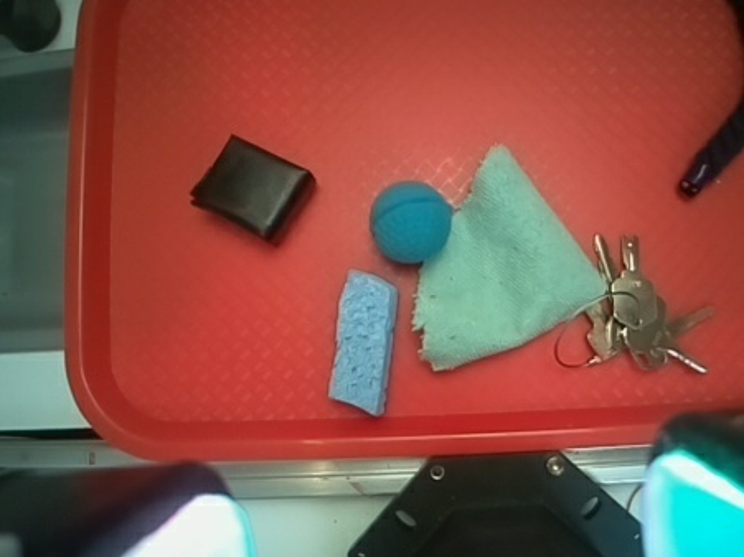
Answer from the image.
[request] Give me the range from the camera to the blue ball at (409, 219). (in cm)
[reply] It's 25.3 centimetres away.
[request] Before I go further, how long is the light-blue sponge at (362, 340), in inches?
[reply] Approximately 2.6 inches.
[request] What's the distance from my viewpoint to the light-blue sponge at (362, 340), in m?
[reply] Depth: 0.269 metres.
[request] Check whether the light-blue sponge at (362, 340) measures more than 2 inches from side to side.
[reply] no
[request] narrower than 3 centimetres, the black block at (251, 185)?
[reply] no
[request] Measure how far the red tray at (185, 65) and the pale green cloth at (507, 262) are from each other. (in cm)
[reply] ~21.0 centimetres
